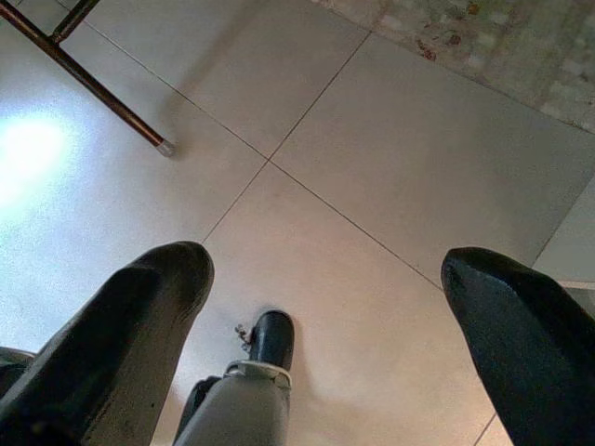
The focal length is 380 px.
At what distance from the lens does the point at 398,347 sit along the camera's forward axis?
0.65 metres

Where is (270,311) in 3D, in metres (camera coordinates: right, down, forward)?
(-0.050, 0.160, 0.651)

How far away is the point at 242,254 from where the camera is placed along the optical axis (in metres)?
0.67

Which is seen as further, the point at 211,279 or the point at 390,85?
the point at 390,85

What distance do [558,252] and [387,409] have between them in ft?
1.29

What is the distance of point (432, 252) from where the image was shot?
0.67 meters

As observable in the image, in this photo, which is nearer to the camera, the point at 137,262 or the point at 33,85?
the point at 137,262

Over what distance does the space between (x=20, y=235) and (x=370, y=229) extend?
2.103 ft

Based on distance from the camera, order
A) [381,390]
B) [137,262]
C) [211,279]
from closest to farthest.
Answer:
1. [137,262]
2. [211,279]
3. [381,390]

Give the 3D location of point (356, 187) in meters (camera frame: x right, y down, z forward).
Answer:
(0.105, -0.059, 0.685)

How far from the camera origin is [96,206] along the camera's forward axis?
0.69 meters

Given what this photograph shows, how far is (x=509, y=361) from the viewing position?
0.242ft

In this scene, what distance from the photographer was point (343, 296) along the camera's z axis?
2.159 ft

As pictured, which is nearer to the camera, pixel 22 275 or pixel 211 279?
pixel 211 279

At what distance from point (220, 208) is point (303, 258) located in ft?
0.58

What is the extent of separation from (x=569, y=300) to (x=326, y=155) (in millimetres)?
641

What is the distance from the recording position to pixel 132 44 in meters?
0.73

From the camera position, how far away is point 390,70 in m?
0.72

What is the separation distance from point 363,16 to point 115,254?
65.3cm

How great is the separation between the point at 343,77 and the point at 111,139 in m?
0.46

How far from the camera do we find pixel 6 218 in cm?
69.0

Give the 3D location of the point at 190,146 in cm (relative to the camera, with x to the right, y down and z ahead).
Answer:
(-20.4, -13.7, 69.9)

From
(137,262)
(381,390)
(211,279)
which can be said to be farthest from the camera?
(381,390)
